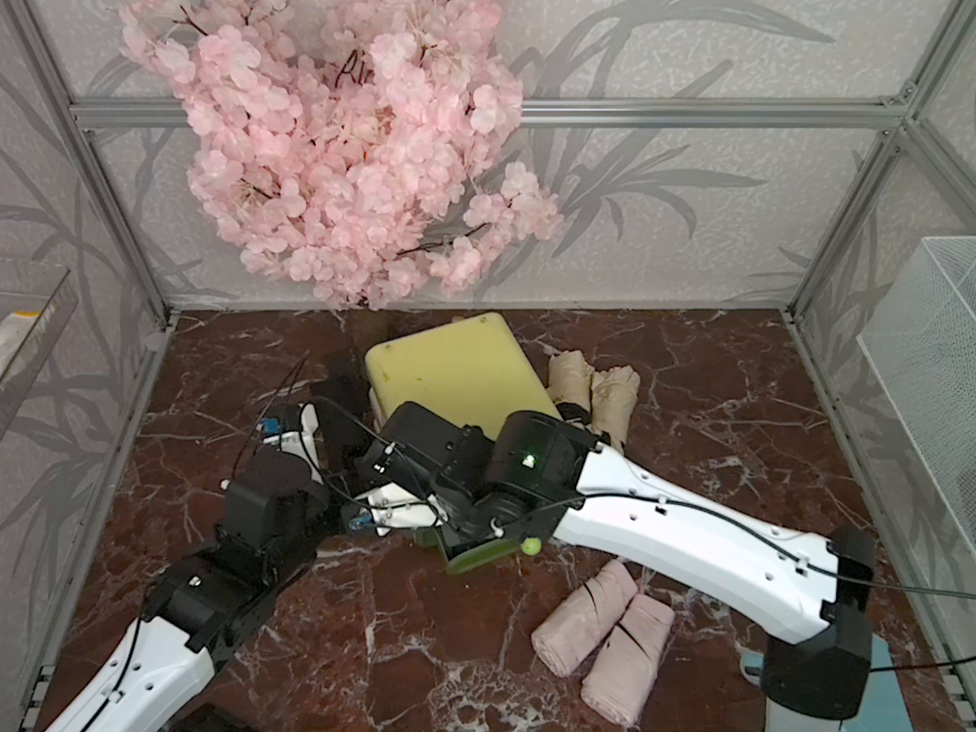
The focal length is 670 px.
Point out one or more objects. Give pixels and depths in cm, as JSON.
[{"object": "pink cherry blossom tree", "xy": [364, 137], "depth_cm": 71.5}]
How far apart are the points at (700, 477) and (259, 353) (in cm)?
74.9
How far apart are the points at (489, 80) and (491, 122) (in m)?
0.039
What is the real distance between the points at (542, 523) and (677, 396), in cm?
71.8
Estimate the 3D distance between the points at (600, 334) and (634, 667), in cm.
57.8
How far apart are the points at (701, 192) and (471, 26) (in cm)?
55.4
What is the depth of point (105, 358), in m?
1.101
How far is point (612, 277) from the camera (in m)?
1.230
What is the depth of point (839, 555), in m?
0.451
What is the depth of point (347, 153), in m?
0.741
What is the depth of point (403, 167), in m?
0.679
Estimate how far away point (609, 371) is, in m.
1.080
